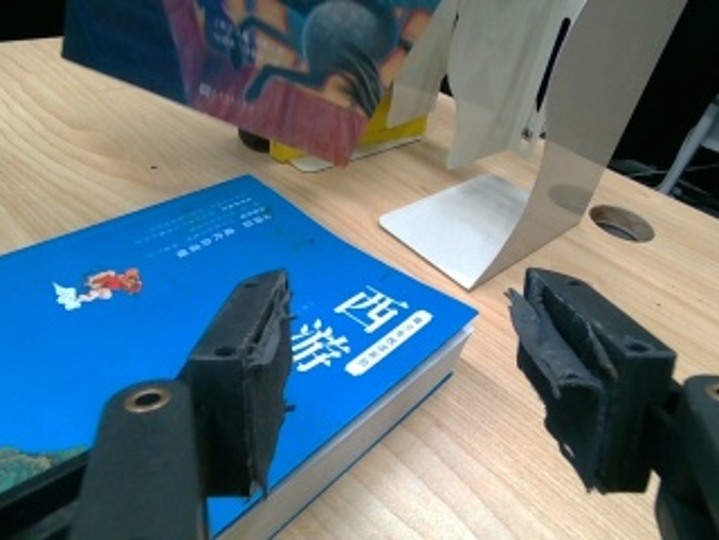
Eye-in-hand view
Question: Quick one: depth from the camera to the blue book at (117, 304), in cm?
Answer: 20.4 cm

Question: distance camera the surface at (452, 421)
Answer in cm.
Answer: 21.9 cm

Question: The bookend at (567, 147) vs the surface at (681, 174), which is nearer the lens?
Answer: the bookend at (567, 147)

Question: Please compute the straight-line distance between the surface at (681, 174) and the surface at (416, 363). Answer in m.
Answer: 1.952 m

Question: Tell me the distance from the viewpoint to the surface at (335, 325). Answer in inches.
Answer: 8.0 in

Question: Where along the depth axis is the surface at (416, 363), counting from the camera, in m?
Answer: 0.186 m

